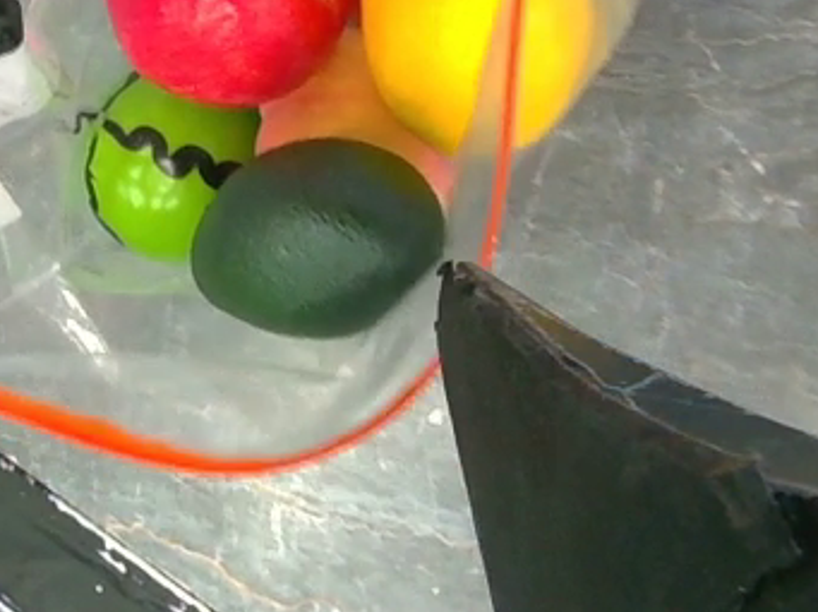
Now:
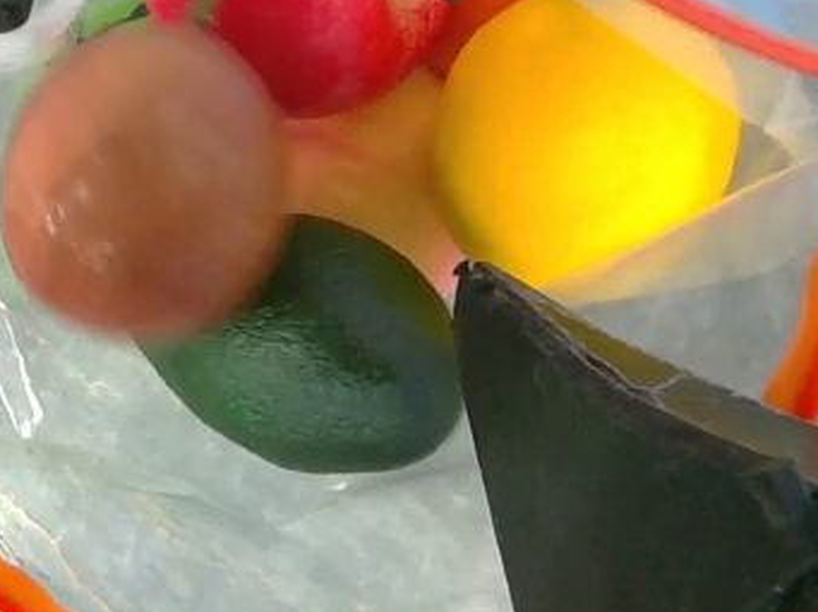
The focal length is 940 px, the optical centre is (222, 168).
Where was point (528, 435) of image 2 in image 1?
on the gripper
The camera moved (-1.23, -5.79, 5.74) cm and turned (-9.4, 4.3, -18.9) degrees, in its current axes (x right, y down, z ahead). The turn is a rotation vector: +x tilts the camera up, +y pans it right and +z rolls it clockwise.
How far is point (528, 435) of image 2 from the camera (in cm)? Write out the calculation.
Match in image 1: it moves with the camera, so can't triangulate
Depth ≈ 11.3 cm
